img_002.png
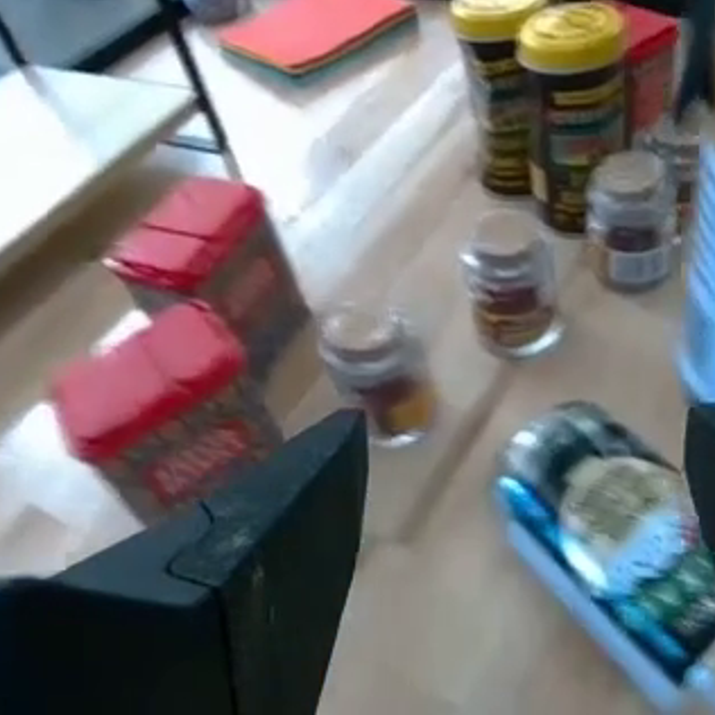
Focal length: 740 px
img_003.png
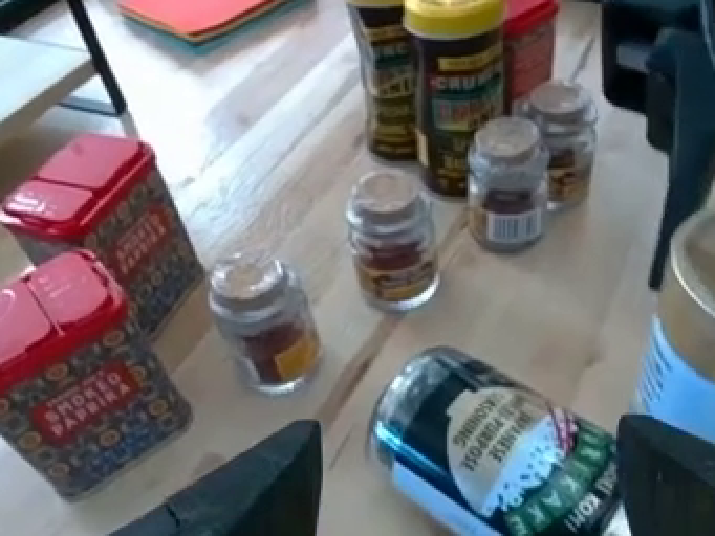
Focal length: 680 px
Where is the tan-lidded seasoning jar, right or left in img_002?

right

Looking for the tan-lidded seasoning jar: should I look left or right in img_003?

right

